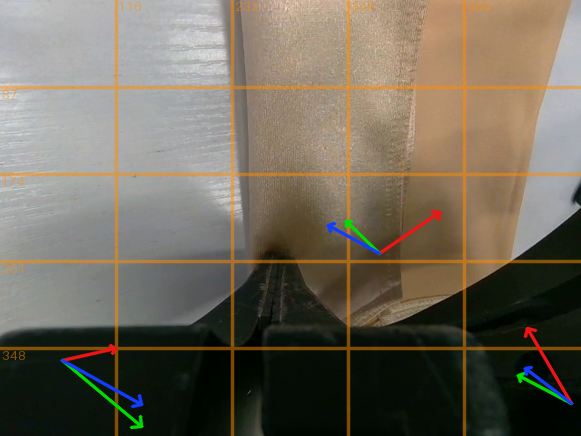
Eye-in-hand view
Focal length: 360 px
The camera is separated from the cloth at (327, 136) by 6 inches.
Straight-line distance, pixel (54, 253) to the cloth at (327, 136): 4 inches.
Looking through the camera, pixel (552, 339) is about 4 inches away.
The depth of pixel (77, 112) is 4 inches.
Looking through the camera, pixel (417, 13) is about 6 inches away.
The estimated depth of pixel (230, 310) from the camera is 3 inches.
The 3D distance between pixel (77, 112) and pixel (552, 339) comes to 6 inches.
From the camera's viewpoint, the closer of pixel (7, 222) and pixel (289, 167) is pixel (7, 222).
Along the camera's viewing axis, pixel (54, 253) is 4 inches out.
